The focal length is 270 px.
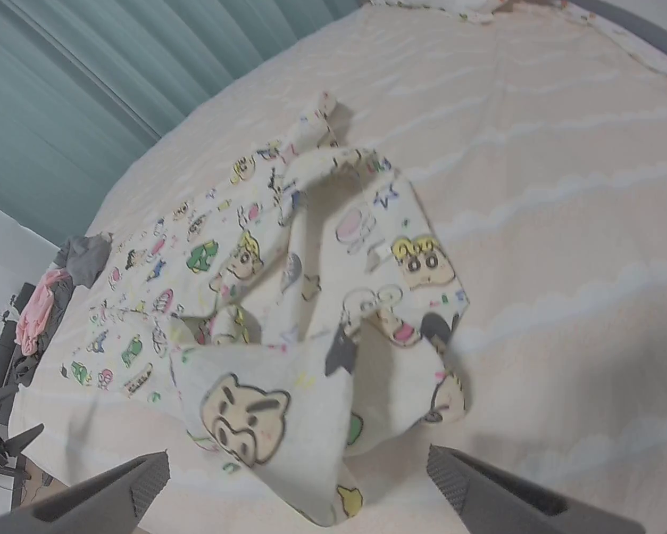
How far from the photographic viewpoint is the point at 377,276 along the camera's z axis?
0.197 meters

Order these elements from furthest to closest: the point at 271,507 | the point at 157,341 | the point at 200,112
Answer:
the point at 200,112 → the point at 157,341 → the point at 271,507

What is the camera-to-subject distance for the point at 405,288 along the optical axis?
18.1 centimetres

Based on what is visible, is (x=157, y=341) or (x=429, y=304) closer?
(x=429, y=304)

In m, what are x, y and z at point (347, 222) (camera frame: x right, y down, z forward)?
(0.012, -0.038, 0.241)

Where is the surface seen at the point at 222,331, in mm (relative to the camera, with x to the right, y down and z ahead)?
(-92, 53, 213)

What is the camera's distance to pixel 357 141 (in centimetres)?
30.7

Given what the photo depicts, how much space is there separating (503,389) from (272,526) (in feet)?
0.530

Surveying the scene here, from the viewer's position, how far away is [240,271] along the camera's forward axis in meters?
0.230

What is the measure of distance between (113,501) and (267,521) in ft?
0.448

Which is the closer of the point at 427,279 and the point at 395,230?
the point at 427,279

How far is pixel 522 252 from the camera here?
0.529 ft

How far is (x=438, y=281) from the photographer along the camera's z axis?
174mm

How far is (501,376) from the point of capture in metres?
0.130

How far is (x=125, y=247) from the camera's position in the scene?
1.533 ft

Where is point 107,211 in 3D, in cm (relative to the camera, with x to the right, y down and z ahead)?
(-99.0, -29.5, 99.0)

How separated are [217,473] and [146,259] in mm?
376

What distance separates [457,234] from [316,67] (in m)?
0.594

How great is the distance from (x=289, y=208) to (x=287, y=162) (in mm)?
73

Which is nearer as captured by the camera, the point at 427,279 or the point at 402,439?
the point at 402,439

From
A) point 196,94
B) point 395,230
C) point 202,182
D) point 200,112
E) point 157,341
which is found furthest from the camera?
point 196,94

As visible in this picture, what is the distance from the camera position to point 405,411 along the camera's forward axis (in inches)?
4.79

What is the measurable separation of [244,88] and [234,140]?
1.649 ft
